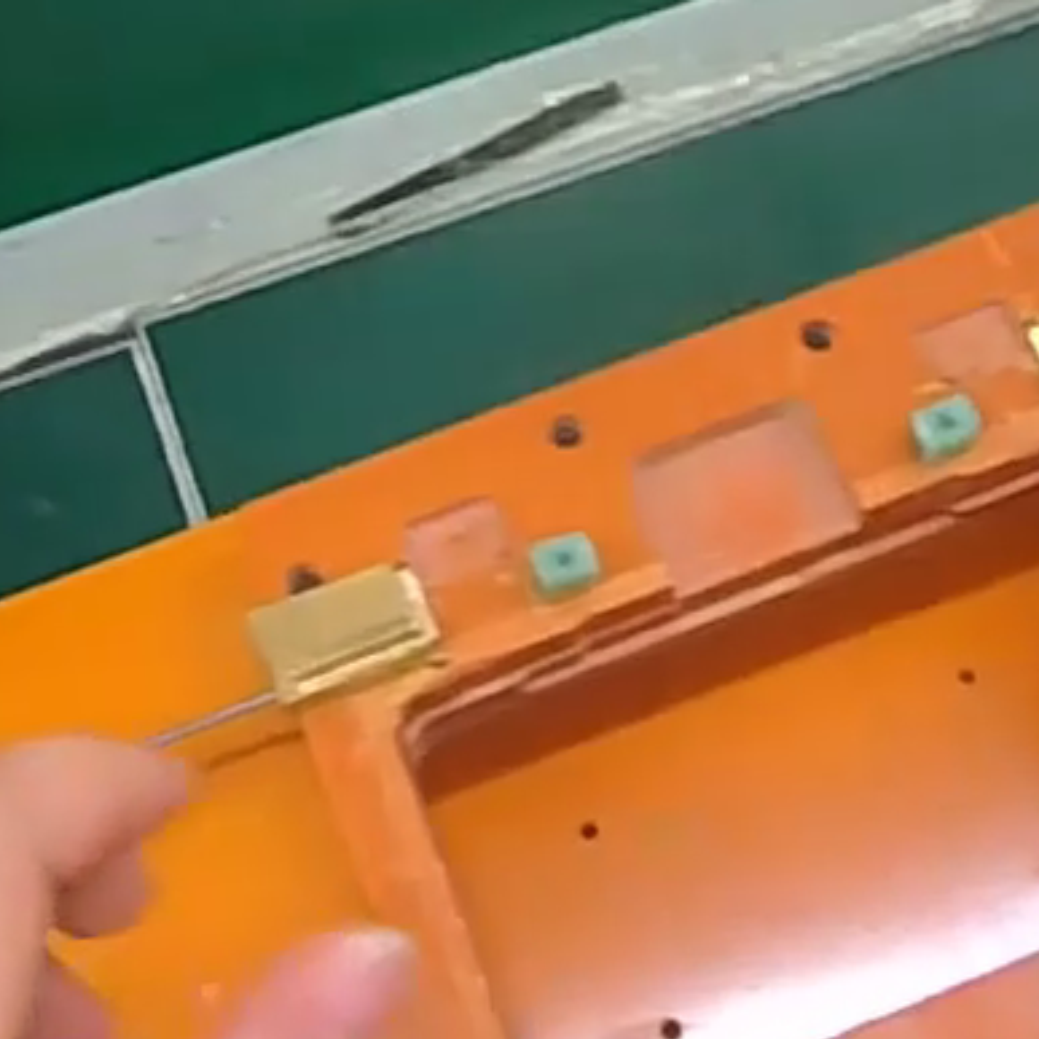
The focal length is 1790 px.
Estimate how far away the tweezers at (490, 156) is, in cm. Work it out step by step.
Edge pixels: (331, 227), (620, 88)
Physical size across the view: about 9.1 cm
Size in the image = sqrt((620 - 331)^2 + (227 - 88)^2) = 321 px
Distance = focal length * physical size / size in the image = 1790 * 9.1 / 321 = 50.7 cm
